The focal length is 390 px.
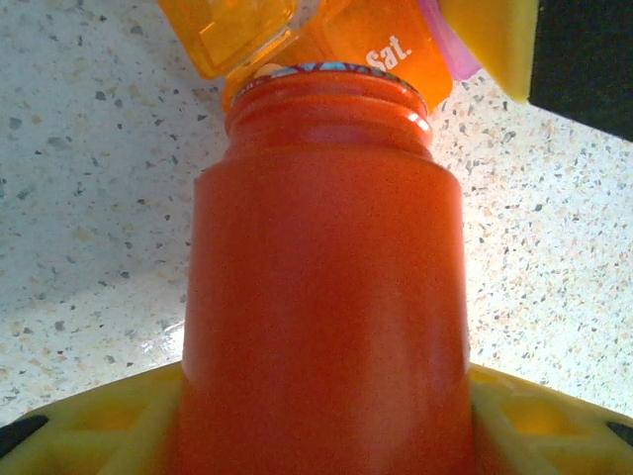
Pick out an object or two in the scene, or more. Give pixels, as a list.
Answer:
- pill box [247, 30]

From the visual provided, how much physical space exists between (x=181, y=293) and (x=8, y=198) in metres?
0.053

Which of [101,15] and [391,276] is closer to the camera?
[391,276]

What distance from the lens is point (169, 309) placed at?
124 millimetres

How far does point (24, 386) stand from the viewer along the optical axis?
11.6 cm

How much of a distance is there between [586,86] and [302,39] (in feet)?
0.209

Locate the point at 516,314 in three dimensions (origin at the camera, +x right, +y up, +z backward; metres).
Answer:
(0.092, -0.036, -0.177)

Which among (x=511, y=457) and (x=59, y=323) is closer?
(x=511, y=457)

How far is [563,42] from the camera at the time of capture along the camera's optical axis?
0.072m

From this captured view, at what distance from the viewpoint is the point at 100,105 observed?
0.103 metres

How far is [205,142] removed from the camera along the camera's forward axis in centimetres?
11.4

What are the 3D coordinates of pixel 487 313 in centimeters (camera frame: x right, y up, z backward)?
(7.6, -3.4, -17.0)

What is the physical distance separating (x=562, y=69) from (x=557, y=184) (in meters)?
0.103

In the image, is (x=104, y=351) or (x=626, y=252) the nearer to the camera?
(x=104, y=351)

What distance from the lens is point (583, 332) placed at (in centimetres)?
19.7

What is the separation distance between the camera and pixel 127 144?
0.108m

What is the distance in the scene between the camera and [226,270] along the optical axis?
0.056 meters
